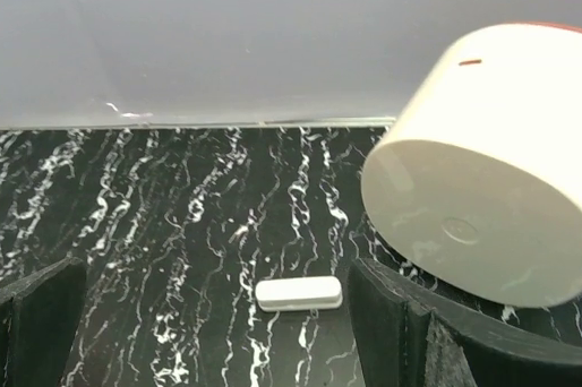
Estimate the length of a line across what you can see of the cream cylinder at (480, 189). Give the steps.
Actual span ≈ 28.4 cm
Endpoints: (480, 29), (480, 297)
Apparent span = 297 - 29 = 268 px
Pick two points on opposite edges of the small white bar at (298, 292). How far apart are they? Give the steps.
Actual span ≈ 4.3 cm
Endpoints: (297, 277), (300, 310)
Apparent span = √((300 - 297)² + (310 - 277)²) = 33 px
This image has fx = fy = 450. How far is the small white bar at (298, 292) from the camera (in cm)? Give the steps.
Depth = focal length · actual span / apparent span = 450 · 4.3 / 33 = 58.6 cm
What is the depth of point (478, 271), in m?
0.470
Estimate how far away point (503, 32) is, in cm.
41.9
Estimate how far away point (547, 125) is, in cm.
35.0
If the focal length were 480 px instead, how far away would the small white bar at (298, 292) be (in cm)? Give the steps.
Depth = focal length · actual span / apparent span = 480 · 4.3 / 33 = 62.5 cm
